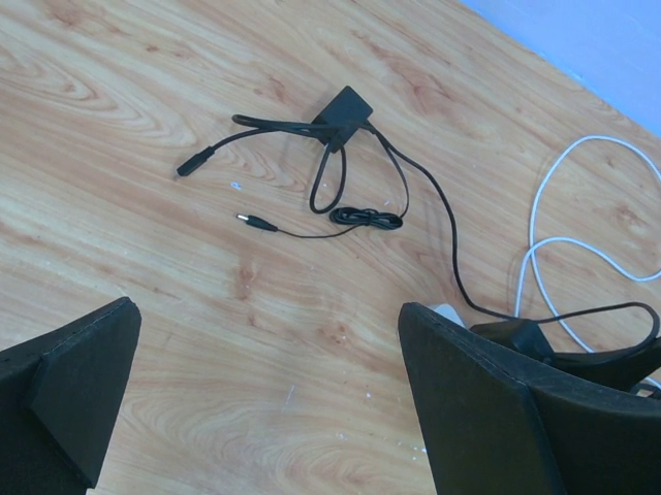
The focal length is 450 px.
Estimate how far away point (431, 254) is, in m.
0.421
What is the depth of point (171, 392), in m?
0.315
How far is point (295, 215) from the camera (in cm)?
38.2
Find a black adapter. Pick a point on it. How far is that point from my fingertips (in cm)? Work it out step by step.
Where the fingertips would meet: at (270, 307), depth ≈ 14.9 cm
Black adapter: at (347, 112), depth ≈ 39.4 cm
Forward = object depth - fingertip depth = 39.4 - 14.9 = 24.5 cm
Right of the fingertips ≈ 6.7 cm
Down from the fingertips ≈ -14.2 cm
Distance = sqrt(forward^2 + right^2 + down^2) = sqrt(24.5^2 + 6.7^2 + (-14.2)^2) = 29.1 cm
